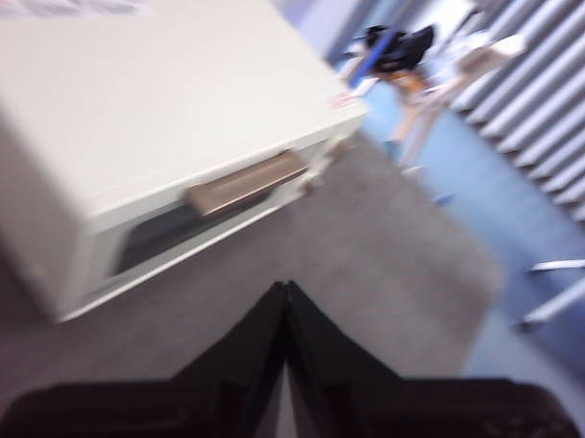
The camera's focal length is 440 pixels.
Prompt: In the wrist camera image, what side-to-side and up-down translation aligns the tool tip with the oven located at (143, 140)?
Response: 105 millimetres left, 5 millimetres up

